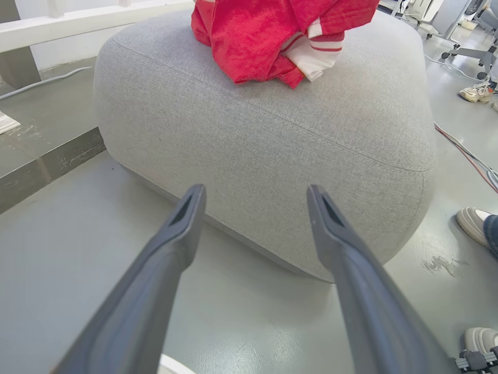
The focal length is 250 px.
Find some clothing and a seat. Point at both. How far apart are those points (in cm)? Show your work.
Clothing: at (258, 36), depth ≈ 29.4 cm
Seat: at (252, 135), depth ≈ 32.6 cm
Difference across the image ≈ 11.2 cm
Depth difference = 32.6 - 29.4 = 3.2 cm
Total distance = sqrt(difference across the image^2 + depth difference^2) = sqrt(11.2^2 + 3.2^2) = 11.6 cm
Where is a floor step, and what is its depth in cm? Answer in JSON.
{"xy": [9, 182], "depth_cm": 46.3}
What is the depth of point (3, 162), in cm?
47.2
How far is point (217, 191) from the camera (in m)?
0.391
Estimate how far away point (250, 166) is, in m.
0.340
